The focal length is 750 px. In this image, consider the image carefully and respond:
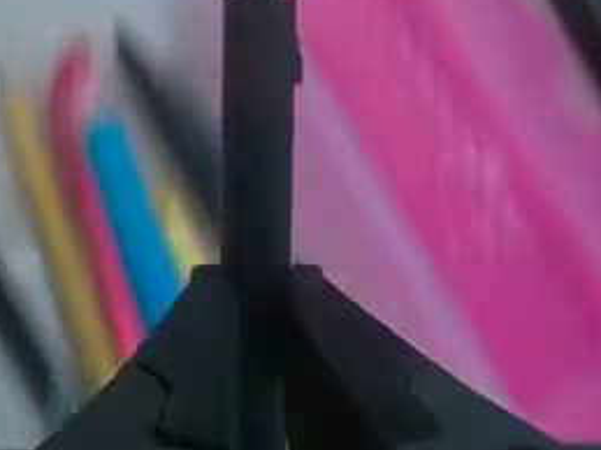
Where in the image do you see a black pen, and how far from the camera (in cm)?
(261, 119), 9.9 cm

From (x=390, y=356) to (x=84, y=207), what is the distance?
147mm

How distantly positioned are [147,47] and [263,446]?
17.2 cm

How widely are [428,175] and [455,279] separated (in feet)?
0.136

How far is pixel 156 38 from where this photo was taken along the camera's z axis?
24.2 centimetres

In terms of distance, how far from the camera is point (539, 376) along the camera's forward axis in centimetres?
30.0

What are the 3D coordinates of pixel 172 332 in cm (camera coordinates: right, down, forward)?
(-1.4, 1.2, 8.2)

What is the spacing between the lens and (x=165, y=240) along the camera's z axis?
0.703 feet

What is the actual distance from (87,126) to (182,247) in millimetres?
46

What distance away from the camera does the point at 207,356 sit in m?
0.077

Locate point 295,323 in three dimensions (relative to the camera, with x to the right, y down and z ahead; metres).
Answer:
(-0.001, 0.011, 0.088)

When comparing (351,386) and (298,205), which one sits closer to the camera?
(351,386)

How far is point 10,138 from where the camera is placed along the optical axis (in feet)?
0.689

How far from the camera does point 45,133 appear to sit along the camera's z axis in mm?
212

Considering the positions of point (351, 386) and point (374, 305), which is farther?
point (374, 305)

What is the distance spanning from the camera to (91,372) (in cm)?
19.6

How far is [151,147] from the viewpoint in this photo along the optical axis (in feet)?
0.748

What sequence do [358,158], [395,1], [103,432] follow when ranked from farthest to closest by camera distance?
[395,1], [358,158], [103,432]
